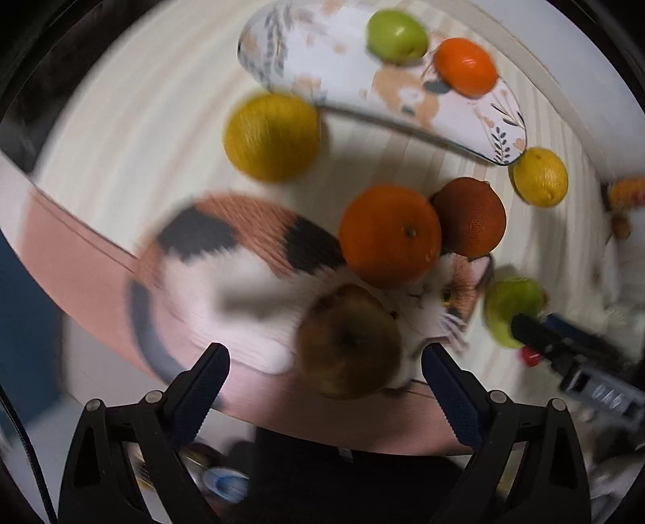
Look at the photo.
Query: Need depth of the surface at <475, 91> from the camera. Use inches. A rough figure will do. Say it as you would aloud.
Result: Six inches.
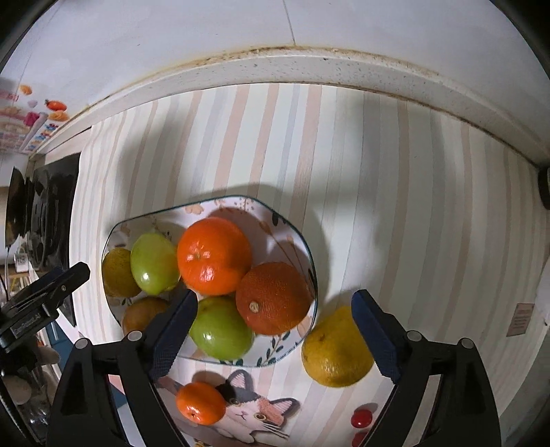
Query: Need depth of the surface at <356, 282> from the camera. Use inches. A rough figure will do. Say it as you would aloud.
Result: Seven inches.
